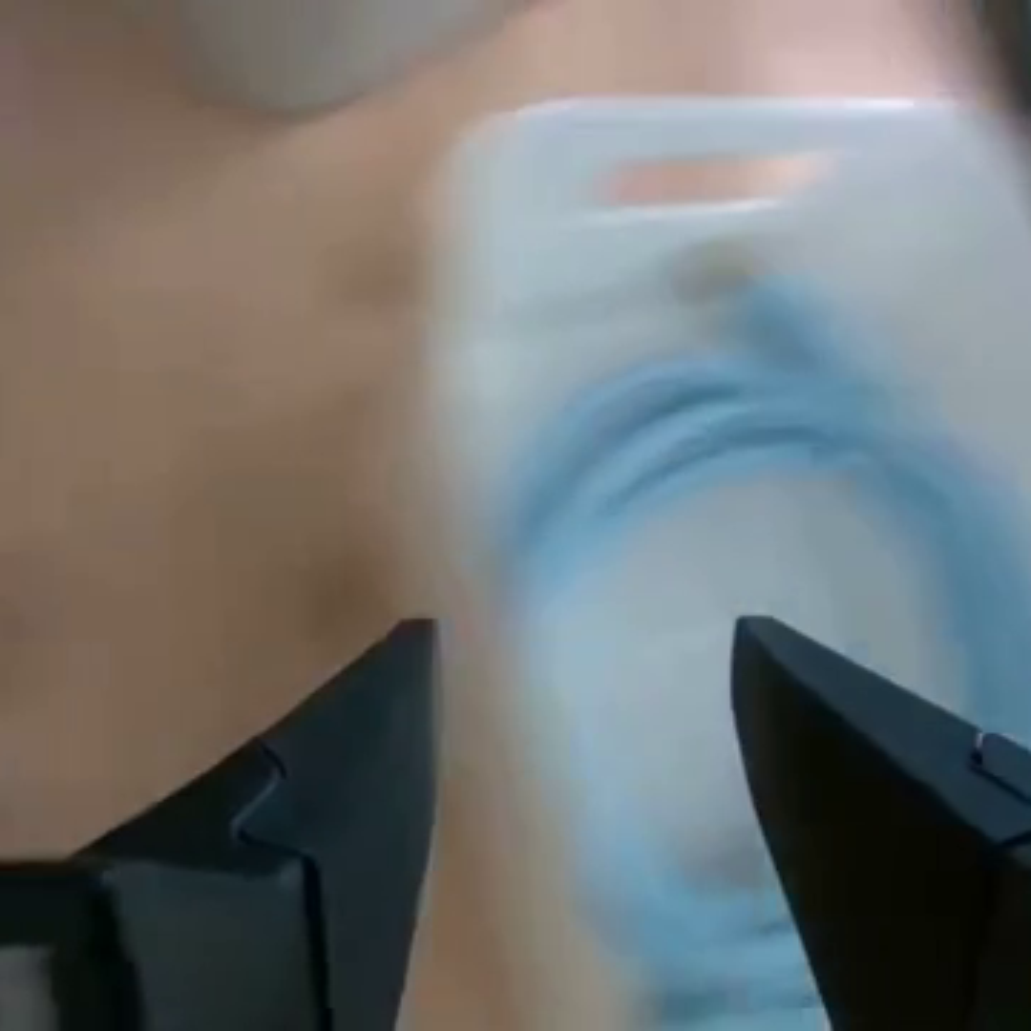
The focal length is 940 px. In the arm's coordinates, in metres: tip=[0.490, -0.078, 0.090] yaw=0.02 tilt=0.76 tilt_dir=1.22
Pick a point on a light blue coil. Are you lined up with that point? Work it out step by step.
Light blue coil: pixel (768, 405)
Spot straight below the gripper: (415, 742)
Offset right in the image ≈ 0.094 m
Offset up in the image ≈ 0.092 m
Image right, in the arm's axes = (cos(yaw), sin(yaw)) = (cos(0.02), sin(0.02)) = (1.000, 0.020)
Image up, in the arm's axes = (-sin(yaw), cos(yaw)) = (-0.020, 1.000)
Move = offset right · image right + offset up · image up = 0.094 · (1.000, 0.020) + 0.092 · (-0.020, 1.000) = (0.092, 0.094) m
Target = tip + move = (0.490, -0.078) + (0.092, 0.094) = (0.582, 0.016) m
Distance to move = √(0.092² + 0.094²) = 0.132 m
Lined up (within 0.02 m)? 0.132 ≥ 0.02, so no
